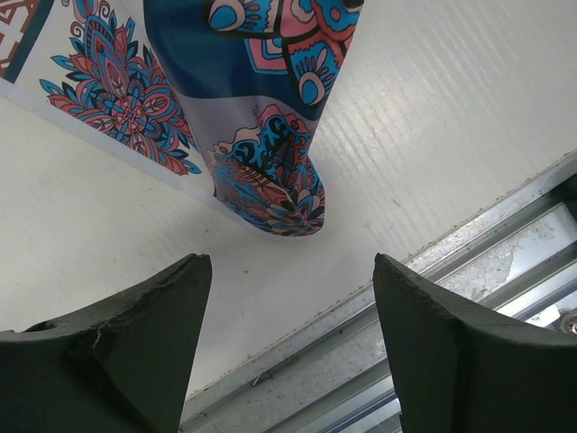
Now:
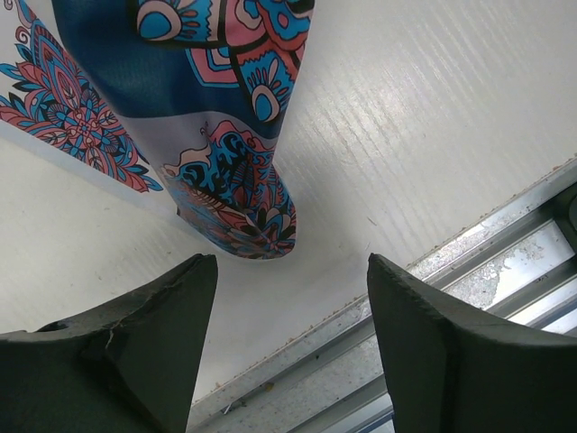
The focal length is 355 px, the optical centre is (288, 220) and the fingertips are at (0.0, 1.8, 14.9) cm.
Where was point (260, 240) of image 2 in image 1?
[296, 216]
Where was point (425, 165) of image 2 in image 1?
[446, 151]
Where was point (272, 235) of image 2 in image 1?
[304, 214]
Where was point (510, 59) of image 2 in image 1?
[525, 54]
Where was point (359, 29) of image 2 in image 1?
[387, 25]
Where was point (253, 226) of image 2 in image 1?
[291, 203]
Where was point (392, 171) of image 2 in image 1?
[415, 156]
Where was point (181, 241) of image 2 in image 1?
[218, 220]
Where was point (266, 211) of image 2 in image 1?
[298, 192]
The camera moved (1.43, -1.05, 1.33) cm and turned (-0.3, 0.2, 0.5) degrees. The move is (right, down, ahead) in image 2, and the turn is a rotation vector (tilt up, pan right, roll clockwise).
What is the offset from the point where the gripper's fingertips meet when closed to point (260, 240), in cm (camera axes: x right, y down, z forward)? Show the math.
Match in image 1: (296, 216)
Lens distortion: small
Corrected for the turn = (296, 216) rotated by (0.3, -0.2, -0.5) degrees = (295, 214)
Disparity in x = 295 - 260 = 35 px
Pixels from centre = 295 - 288 = 7 px
Depth = (focal length * move right - pixels from centre * move ahead) / disparity = (355 * 1.43 - 7 * 1.33) / 35 = (507.65 - 9.31) / 35 = 498.34 / 35 = 14.2 cm
Right of the camera = (x - centre x) * depth / focal length = (260 - 288) * 14.2 / 355 = -1.1 cm
Down from the camera = (y - centre y) * depth / focal length = (240 - 220) * 14.2 / 355 = 0.8 cm
Offset = (right, down, depth) - fingertips = (-1.1, 0.8, 14.2) - (0.0, 1.8, 14.9) = (-1.1, -1.0, -0.7) cm
Between the fingers? maybe
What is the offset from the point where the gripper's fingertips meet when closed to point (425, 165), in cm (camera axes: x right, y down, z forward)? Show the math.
Match in image 1: (446, 151)
Lens distortion: small
Corrected for the turn = (446, 151) rotated by (0.3, -0.2, -0.5) degrees = (444, 148)
Disparity in x = 444 - 425 = 19 px
Pixels from centre = 444 - 288 = 156 px
Depth = (focal length * move right - pixels from centre * move ahead) / disparity = (355 * 1.43 - 156 * 1.33) / 19 = (507.65 - 207.48) / 19 = 300.17 / 19 = 15.8 cm
Right of the camera = (x - centre x) * depth / focal length = (425 - 288) * 15.8 / 355 = 6.1 cm
Down from the camera = (y - centre y) * depth / focal length = (165 - 220) * 15.8 / 355 = -2.4 cm
Offset = (right, down, depth) - fingertips = (6.1, -2.4, 15.8) - (0.0, 1.8, 14.9) = (6.1, -4.2, 0.9) cm
Between the fingers? no
